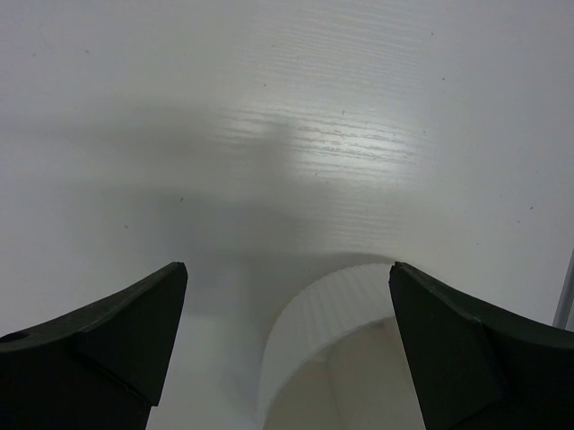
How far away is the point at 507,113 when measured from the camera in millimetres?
230

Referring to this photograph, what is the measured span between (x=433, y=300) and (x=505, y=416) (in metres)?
0.037

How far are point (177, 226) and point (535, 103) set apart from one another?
0.821ft

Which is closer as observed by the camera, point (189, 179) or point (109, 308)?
point (109, 308)

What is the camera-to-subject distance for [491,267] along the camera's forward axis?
0.252 meters

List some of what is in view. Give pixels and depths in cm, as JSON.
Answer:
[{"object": "dish", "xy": [327, 309], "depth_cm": 17.8}]

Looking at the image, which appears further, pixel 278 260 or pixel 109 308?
pixel 278 260

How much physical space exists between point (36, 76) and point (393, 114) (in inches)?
8.71

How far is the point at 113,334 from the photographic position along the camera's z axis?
0.287 ft

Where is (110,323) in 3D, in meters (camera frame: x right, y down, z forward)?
(-0.045, 0.026, 0.086)

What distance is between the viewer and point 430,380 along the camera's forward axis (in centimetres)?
10.7

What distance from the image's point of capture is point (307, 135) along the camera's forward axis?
22.6cm

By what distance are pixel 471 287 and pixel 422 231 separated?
0.058m

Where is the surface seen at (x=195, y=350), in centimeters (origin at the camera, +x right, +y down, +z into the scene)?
(-7.1, 9.4, 25.2)

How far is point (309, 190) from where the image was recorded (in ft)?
0.766

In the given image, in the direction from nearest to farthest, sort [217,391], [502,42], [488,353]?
[488,353]
[502,42]
[217,391]

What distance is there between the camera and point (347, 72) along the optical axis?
8.66 inches

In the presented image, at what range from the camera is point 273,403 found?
15.6 centimetres
